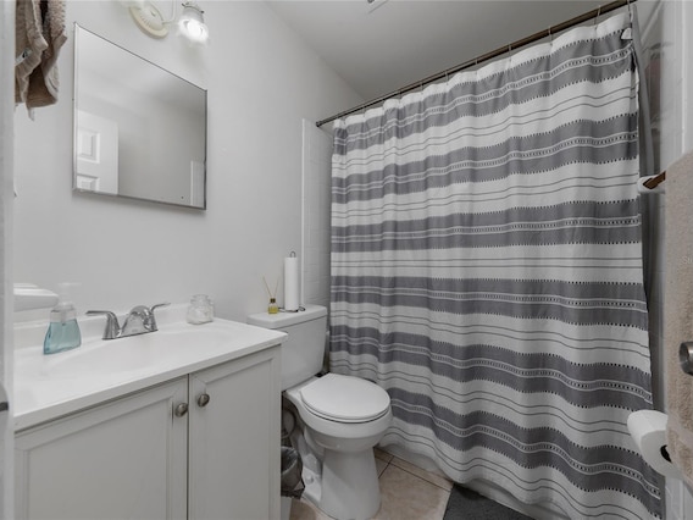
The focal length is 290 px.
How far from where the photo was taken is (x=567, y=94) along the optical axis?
1116 millimetres

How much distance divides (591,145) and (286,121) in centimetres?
139

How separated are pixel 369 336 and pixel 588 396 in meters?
0.94

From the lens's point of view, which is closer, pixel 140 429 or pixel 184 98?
pixel 140 429

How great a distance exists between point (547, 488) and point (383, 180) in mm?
1527

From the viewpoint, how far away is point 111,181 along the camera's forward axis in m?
0.95

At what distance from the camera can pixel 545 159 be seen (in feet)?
3.84

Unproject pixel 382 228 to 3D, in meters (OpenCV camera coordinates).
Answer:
(0.19, -0.17, 1.61)

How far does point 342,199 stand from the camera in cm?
177

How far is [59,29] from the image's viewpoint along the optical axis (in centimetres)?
47

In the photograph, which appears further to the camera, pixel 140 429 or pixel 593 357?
pixel 593 357

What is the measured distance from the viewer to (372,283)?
5.39ft

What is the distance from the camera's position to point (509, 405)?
123 centimetres

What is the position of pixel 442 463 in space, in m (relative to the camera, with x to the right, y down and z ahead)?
(0.44, 0.94, 1.36)

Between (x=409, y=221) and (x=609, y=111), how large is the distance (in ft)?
2.70

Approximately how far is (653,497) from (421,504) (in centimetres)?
79

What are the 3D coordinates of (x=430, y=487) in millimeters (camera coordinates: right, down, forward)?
(388, 1066, 1382)

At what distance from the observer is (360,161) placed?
1703 millimetres

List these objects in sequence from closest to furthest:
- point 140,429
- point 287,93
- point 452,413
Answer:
point 140,429 < point 452,413 < point 287,93

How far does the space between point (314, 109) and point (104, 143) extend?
1.21 meters

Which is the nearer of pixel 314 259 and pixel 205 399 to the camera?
pixel 205 399

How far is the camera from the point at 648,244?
42.7 inches

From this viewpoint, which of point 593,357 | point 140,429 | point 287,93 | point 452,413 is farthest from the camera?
point 287,93
